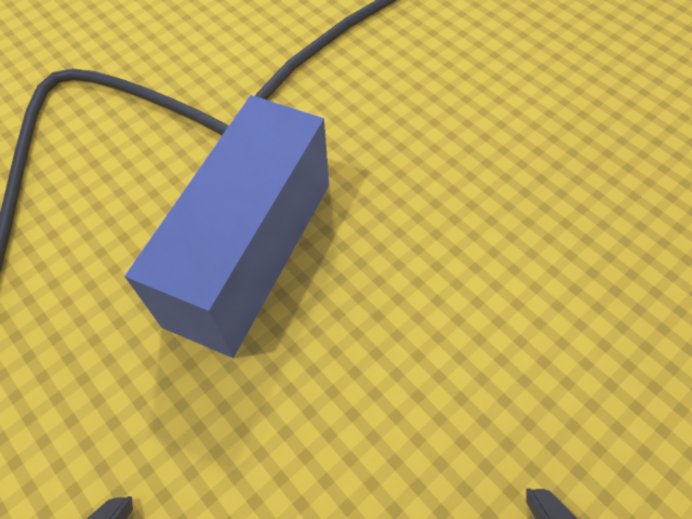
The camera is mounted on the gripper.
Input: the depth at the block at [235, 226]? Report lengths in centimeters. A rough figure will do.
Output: 17cm
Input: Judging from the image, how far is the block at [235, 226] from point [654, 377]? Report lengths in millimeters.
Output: 132mm
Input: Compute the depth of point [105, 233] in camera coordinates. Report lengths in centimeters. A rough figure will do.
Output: 21cm
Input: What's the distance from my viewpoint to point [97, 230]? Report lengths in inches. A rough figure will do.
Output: 8in
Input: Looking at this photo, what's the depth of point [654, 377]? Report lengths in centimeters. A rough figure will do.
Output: 18cm
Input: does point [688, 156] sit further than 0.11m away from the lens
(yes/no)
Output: yes
